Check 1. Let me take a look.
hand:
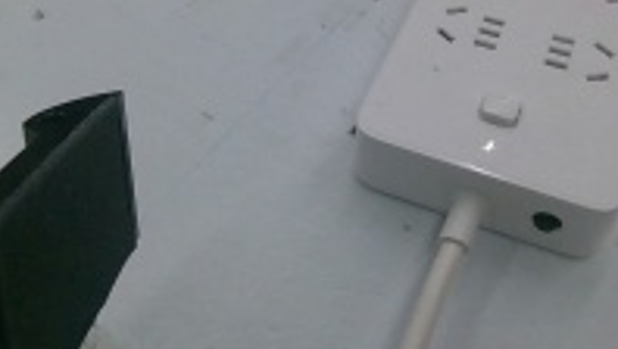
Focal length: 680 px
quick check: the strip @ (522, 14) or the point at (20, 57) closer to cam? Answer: strip @ (522, 14)
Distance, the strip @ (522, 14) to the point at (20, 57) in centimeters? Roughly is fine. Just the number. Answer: 20
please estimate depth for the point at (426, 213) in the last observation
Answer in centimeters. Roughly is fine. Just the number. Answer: 23
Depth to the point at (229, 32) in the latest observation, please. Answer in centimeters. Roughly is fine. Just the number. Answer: 29
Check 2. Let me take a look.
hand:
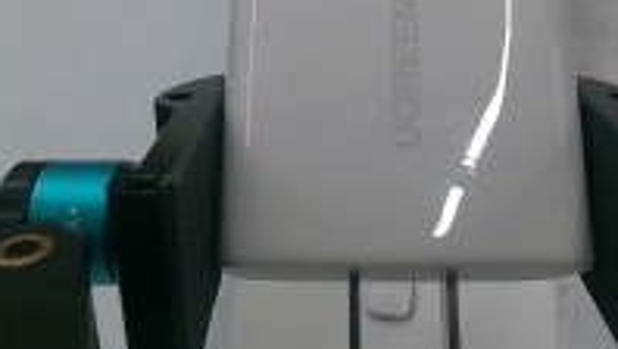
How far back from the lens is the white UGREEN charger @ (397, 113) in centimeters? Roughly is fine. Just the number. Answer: 9
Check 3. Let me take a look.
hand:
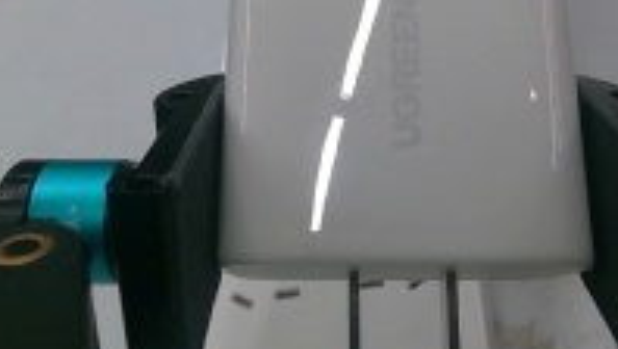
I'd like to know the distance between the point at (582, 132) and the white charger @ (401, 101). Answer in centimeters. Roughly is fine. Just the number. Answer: 3
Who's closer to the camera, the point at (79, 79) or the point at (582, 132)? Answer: point at (582, 132)
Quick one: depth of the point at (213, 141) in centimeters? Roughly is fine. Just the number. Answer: 9
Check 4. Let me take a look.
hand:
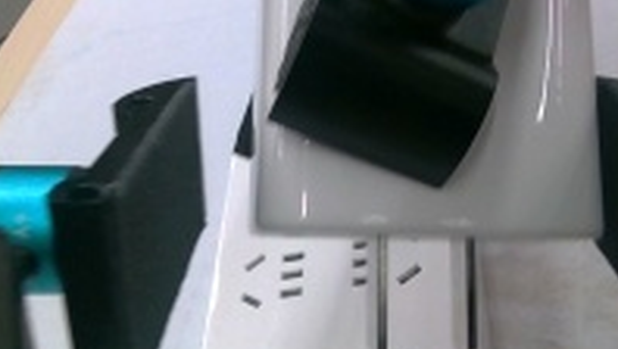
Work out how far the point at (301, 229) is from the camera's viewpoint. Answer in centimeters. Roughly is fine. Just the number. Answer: 12
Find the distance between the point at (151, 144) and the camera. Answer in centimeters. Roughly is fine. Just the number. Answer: 9
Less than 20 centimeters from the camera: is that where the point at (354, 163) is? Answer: yes
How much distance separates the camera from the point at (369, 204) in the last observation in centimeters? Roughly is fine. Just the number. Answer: 11
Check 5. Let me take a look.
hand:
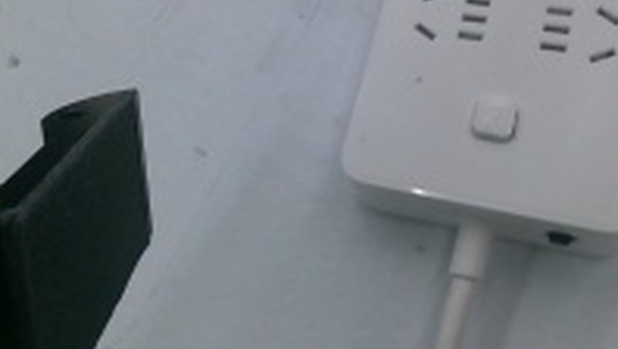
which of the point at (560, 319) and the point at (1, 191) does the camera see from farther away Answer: point at (560, 319)
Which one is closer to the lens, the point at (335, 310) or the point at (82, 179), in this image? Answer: point at (82, 179)
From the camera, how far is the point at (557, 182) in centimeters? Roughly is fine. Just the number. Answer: 19
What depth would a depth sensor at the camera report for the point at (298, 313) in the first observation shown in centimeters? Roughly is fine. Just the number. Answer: 22
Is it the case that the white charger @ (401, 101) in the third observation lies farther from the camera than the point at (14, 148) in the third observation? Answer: no
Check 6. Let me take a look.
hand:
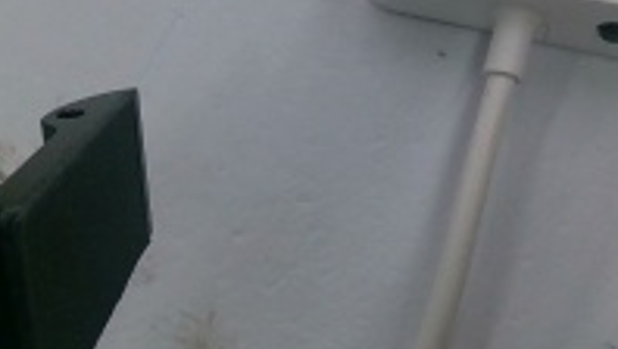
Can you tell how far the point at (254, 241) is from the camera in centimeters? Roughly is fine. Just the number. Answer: 18
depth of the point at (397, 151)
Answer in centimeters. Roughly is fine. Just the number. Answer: 18
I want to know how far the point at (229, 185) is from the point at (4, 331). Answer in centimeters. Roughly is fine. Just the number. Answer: 12
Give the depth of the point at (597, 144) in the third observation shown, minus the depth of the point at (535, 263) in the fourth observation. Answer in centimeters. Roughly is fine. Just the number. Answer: -13
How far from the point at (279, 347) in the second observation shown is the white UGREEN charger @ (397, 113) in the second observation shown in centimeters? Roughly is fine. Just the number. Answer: 11
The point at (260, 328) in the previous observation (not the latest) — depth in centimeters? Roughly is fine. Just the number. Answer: 23
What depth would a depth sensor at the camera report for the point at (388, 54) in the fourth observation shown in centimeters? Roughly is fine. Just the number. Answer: 9
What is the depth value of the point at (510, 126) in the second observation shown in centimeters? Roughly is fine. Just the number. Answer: 9
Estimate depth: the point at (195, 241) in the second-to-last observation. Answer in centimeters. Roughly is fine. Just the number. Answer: 24
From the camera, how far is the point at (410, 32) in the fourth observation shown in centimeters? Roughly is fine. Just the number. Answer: 9
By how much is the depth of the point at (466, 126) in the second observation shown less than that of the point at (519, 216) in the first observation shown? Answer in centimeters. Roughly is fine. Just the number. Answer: 12
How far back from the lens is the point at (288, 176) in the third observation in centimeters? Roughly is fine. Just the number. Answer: 9
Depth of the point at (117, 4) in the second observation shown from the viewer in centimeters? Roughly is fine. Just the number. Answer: 29
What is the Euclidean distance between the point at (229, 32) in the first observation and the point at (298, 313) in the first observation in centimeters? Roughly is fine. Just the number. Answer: 13
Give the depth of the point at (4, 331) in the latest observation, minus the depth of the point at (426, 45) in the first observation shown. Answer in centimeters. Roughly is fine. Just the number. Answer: -16
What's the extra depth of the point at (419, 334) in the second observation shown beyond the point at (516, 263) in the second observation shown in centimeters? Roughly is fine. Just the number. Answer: 9
